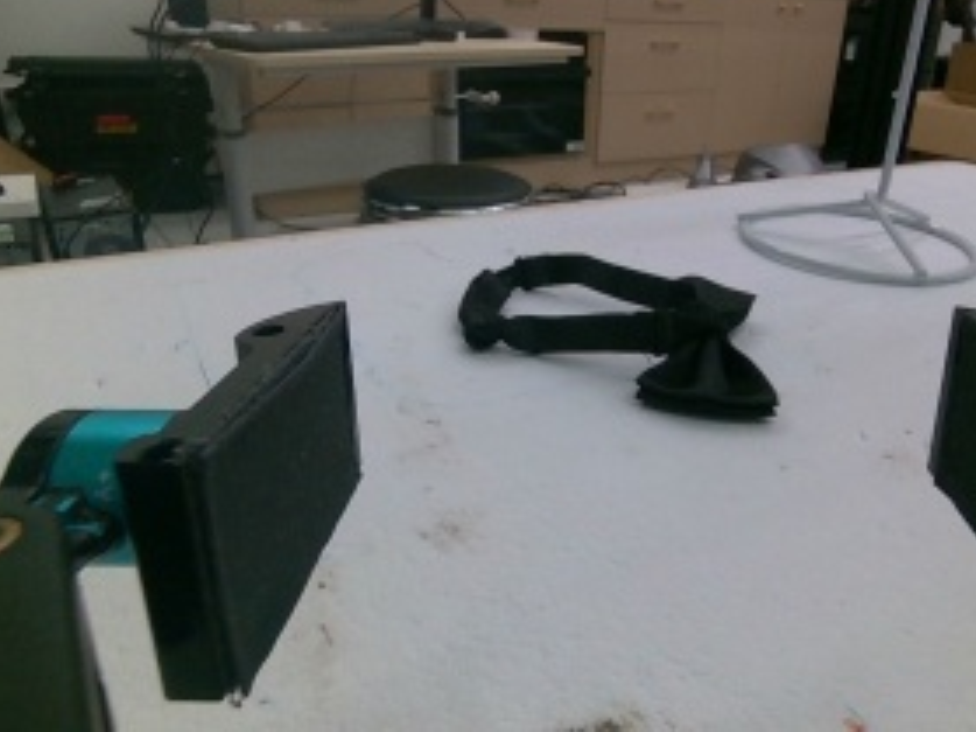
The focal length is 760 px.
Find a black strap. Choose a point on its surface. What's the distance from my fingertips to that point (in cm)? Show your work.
Where the fingertips would meet: at (635, 362), depth ≈ 11.4 cm
Black strap: at (708, 383), depth ≈ 26.5 cm
Ahead = object depth - fingertip depth = 26.5 - 11.4 = 15.1 cm
Right of the fingertips ≈ 3.8 cm
Down from the fingertips ≈ 1.7 cm
Straight-line distance = √(ahead² + right² + down²) = √(15.1² + 3.8² + 1.7²) = 15.7 cm
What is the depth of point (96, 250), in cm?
145.3
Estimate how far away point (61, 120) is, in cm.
226.0
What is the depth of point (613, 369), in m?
0.293
